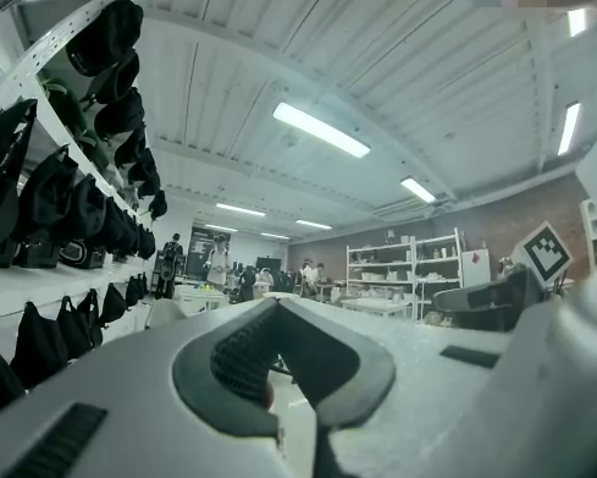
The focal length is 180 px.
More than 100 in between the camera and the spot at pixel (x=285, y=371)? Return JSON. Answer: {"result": false}
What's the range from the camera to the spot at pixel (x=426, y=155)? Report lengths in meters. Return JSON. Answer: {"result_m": 2.40}
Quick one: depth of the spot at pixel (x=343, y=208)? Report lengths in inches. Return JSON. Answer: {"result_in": 187}
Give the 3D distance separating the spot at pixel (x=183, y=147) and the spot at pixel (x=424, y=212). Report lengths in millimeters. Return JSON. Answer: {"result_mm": 5023}
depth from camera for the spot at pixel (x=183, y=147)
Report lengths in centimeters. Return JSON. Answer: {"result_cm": 224}
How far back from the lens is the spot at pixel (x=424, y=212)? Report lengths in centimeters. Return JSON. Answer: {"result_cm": 389}
